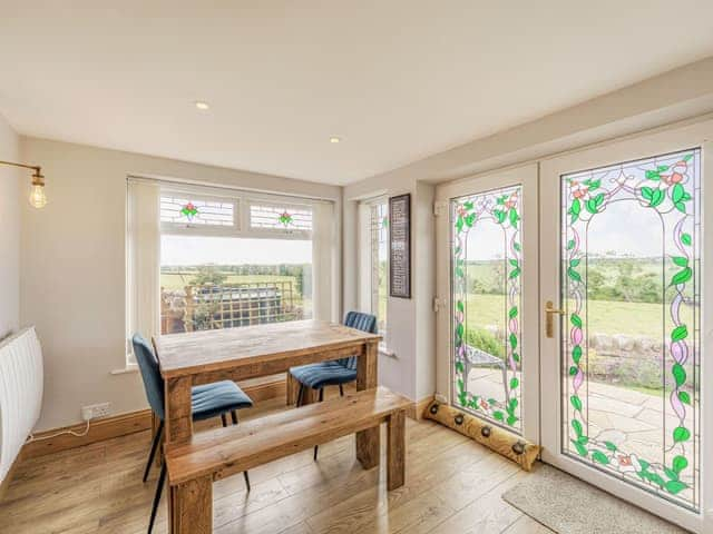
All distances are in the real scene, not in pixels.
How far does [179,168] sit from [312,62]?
6.40ft

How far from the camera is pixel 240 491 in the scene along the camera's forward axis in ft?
6.48

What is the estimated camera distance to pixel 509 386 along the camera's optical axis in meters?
2.45

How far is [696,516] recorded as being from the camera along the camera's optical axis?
5.28 ft

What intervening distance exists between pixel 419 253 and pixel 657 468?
2.00m

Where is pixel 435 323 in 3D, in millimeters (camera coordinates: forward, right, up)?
(2998, 737, -528)

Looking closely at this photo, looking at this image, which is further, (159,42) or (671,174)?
(671,174)

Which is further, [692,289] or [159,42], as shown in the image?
[692,289]

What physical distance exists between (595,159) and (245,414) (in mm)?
3365

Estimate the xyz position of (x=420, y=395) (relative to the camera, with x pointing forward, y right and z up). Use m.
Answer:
(2.91, 0.58, -1.17)

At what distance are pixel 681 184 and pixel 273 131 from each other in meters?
2.38

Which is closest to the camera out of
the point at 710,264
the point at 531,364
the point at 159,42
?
the point at 159,42

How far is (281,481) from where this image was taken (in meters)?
2.07

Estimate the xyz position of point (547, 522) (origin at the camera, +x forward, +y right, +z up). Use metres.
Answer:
(1.71, 1.02, -1.37)

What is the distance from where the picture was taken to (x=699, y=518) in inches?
63.1

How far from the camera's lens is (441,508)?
1.82 meters

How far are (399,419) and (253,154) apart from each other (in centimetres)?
232

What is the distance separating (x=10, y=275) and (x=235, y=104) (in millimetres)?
1874

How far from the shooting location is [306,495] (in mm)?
1929

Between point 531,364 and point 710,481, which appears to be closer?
point 710,481

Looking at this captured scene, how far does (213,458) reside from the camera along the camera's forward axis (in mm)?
1457

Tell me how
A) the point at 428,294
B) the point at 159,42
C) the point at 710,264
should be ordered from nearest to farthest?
the point at 159,42 < the point at 710,264 < the point at 428,294

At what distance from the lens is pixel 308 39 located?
4.25 feet
